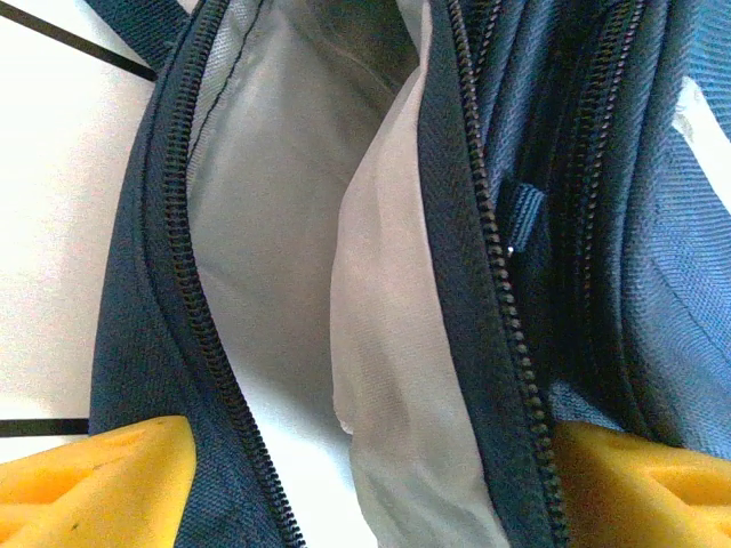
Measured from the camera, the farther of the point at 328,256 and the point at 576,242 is the point at 328,256.
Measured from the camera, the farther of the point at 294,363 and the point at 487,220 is the point at 294,363.
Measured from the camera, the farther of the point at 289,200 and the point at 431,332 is the point at 289,200.
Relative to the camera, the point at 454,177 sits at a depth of 76 mm.
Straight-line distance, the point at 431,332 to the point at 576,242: 30 mm.
